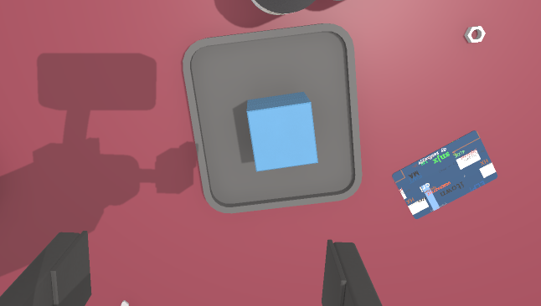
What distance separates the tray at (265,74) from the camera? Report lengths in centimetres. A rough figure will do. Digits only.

37

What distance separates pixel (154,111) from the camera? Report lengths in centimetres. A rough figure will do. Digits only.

37

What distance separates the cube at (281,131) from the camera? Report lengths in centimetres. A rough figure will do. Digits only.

33

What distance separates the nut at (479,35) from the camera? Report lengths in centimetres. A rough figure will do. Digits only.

36

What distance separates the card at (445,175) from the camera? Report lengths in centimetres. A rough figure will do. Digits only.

40

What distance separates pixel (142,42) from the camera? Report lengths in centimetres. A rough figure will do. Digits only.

36

